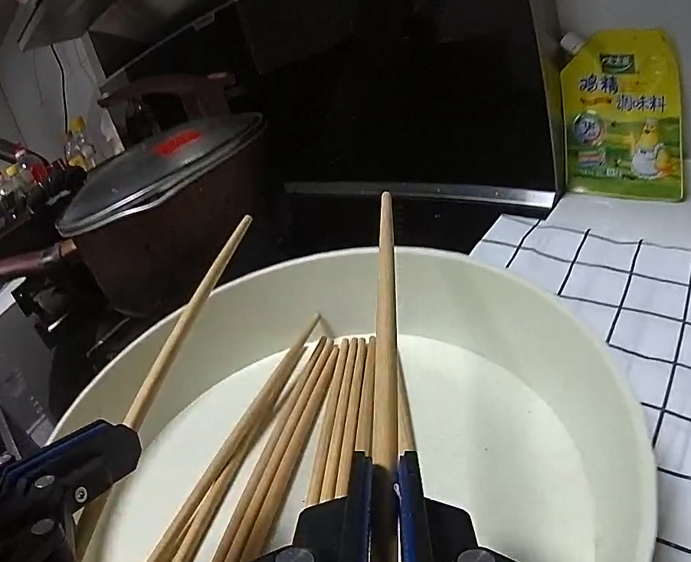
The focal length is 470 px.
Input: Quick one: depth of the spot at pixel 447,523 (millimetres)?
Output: Depth: 85 millimetres.
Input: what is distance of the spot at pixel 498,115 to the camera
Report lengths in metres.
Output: Roughly 0.430 metres.
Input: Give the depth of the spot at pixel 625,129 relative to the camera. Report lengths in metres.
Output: It's roughly 0.392 metres from the lens.
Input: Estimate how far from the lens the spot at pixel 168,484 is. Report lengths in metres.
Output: It's about 0.243 metres away.
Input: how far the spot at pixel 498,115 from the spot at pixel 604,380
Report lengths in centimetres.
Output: Best guess: 34.4 centimetres.
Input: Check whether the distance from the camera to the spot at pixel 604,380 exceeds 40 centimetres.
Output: No
